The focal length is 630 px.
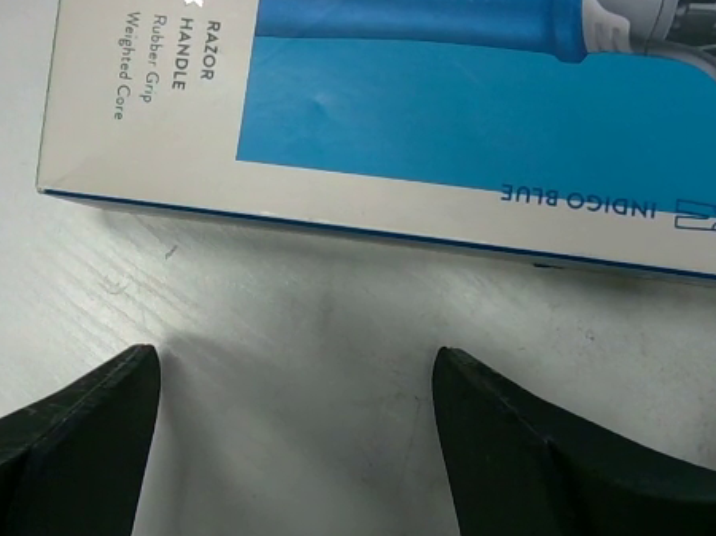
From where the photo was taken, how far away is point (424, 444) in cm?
15.4

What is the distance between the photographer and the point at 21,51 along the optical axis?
6.07 inches

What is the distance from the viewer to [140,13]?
12.1cm

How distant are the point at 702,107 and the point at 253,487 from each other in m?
0.127

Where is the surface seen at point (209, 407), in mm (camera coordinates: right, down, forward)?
(-37, 35, 154)

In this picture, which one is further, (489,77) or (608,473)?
(489,77)

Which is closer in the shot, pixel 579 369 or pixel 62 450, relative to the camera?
pixel 62 450

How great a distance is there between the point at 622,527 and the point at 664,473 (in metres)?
0.015

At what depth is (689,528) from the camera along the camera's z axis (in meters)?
0.053

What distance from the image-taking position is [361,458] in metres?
0.154

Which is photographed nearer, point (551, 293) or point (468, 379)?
point (468, 379)

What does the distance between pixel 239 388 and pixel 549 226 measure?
8.2cm

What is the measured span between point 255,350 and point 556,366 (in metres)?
0.073

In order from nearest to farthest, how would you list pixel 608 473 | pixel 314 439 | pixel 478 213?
pixel 608 473 < pixel 478 213 < pixel 314 439

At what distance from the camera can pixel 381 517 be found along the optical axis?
0.154 m

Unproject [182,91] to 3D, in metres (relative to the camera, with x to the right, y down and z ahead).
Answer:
(-0.035, -0.035, 0.121)

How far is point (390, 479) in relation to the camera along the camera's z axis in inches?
6.06

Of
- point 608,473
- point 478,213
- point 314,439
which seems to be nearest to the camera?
point 608,473

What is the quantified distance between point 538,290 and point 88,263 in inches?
4.40

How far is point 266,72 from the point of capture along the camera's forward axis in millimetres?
122

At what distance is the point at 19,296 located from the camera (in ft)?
0.505

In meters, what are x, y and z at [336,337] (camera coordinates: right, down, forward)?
(-0.005, 0.017, 0.154)
